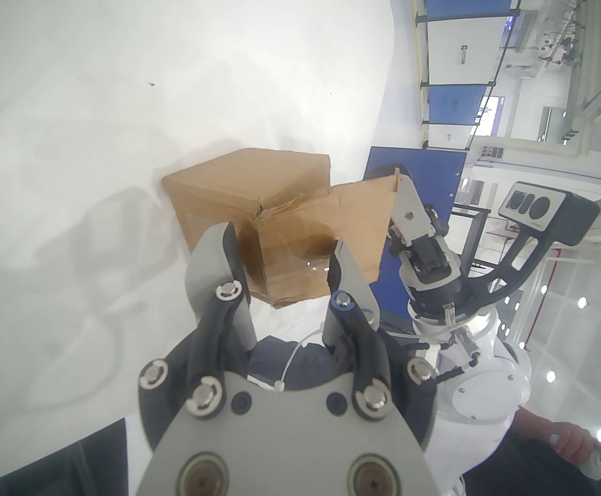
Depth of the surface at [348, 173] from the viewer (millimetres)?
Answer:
roughly 415 millimetres
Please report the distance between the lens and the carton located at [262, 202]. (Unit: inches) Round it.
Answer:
roughly 4 inches
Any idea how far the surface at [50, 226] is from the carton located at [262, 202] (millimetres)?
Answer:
roughly 104 millimetres
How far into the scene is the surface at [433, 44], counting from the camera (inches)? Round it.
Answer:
roughly 112 inches
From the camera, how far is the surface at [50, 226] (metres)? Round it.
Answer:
roughly 0.10 metres
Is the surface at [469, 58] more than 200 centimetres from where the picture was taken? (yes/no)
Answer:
yes
